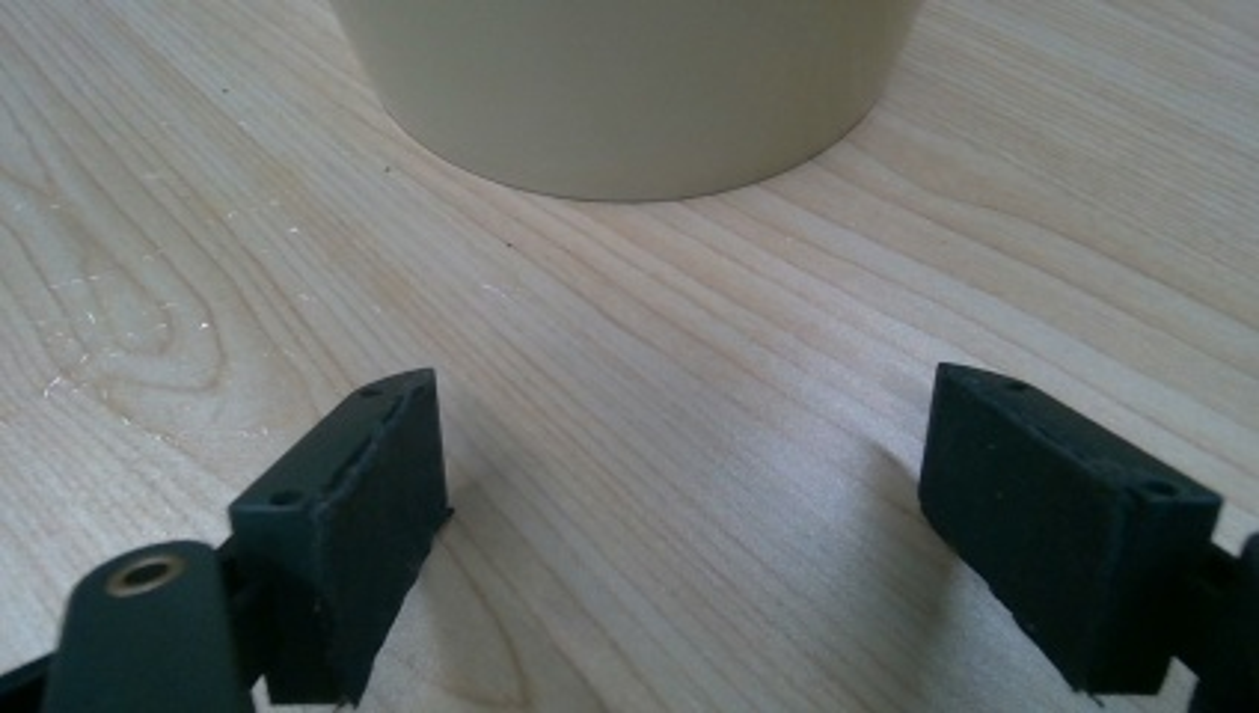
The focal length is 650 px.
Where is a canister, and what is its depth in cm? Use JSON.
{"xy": [625, 90], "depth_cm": 10.9}
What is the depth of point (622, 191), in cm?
13.0
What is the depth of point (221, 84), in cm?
15.0
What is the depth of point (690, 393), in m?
0.113
